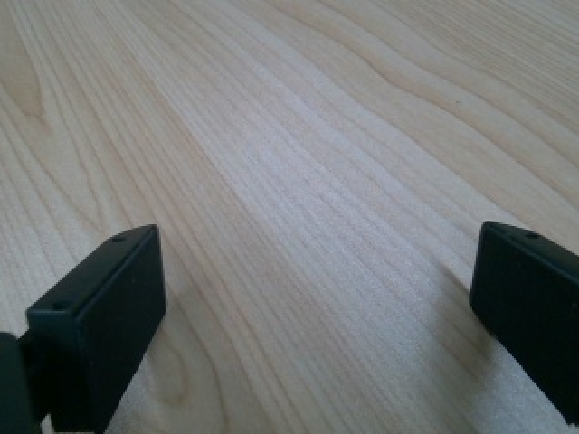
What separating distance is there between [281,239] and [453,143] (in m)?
0.07

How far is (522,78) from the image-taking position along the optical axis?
0.14 meters

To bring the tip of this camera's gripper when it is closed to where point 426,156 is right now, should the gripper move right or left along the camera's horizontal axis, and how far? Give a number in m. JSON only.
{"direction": "right", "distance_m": 0.036}

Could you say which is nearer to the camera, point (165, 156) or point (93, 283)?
point (93, 283)

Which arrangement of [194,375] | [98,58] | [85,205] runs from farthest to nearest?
[98,58] > [85,205] > [194,375]

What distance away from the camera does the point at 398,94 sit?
0.14 m

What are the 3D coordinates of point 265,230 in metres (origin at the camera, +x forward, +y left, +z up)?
(0.112, 0.007, -0.004)

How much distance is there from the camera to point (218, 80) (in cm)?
14.0

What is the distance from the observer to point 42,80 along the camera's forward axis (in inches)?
5.48

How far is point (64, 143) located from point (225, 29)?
0.07 metres

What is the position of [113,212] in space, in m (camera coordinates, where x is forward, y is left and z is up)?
(0.114, 0.052, 0.001)

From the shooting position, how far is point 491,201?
0.12 m

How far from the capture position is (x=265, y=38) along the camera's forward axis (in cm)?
15.2

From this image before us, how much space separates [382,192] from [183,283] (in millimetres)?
63

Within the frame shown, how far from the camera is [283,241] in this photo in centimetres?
11.0

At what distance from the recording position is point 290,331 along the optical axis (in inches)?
3.87

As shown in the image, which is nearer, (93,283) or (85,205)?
(93,283)

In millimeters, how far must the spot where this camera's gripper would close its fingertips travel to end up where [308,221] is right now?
5

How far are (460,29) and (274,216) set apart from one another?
0.365 feet

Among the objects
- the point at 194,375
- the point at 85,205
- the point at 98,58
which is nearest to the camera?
the point at 194,375

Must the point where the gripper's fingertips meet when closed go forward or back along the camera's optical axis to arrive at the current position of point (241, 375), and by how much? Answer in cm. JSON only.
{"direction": "back", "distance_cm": 1.9}

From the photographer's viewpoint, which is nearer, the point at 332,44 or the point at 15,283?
the point at 15,283

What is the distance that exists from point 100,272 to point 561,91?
158 millimetres

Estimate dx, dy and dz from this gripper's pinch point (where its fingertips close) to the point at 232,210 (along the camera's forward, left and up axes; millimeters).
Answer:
(2, 24, 8)

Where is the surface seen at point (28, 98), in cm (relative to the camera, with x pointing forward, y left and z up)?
(13.5, 9.1, 4.1)

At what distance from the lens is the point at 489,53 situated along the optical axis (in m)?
0.15

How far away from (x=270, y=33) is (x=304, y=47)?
1.6cm
